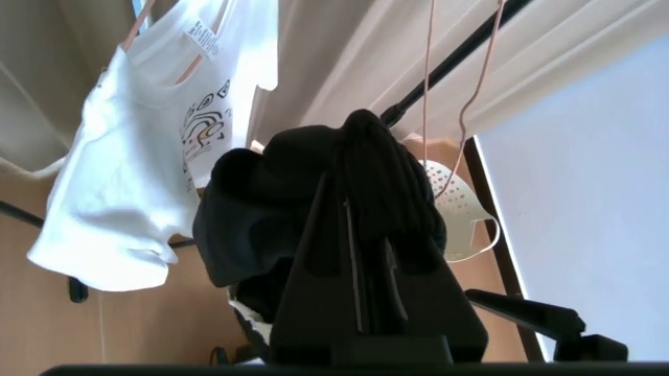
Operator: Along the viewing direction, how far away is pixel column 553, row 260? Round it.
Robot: 1.36 m
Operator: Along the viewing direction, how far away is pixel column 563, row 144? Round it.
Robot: 1.29 m
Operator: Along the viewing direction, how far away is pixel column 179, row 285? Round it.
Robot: 1.15 m
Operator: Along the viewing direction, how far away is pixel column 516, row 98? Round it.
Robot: 1.31 m
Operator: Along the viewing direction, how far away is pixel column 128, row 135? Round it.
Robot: 0.30 m
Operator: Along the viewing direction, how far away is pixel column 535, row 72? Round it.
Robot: 1.12 m
